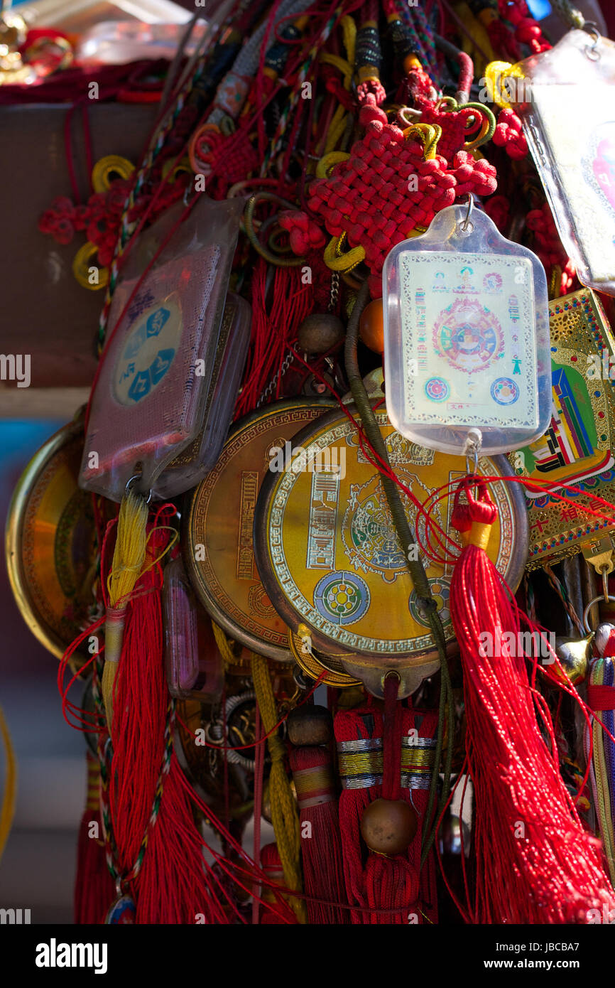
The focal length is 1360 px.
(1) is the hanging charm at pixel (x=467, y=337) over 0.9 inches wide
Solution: Yes.
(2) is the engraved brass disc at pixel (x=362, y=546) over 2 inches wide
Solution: Yes.
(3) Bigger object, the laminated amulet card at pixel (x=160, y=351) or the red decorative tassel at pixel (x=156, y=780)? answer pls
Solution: The red decorative tassel.
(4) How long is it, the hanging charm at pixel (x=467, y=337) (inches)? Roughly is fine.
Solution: Approx. 2 inches.
